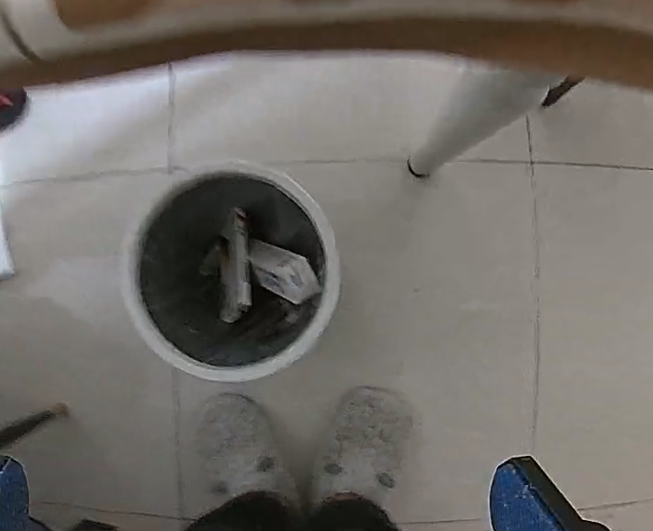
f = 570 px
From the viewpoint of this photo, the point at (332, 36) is 20.8 cm away.
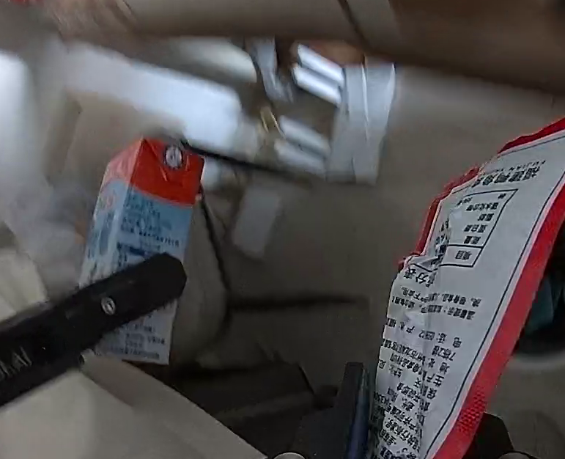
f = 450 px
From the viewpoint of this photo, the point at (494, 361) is 6.8 cm away.
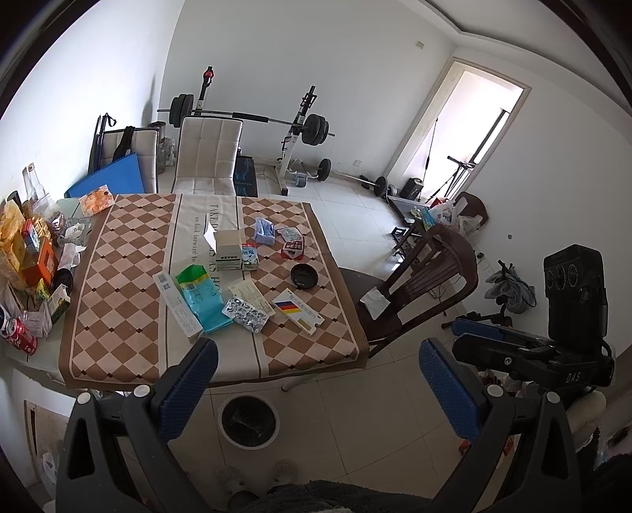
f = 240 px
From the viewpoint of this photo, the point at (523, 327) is 138.3 cm away.
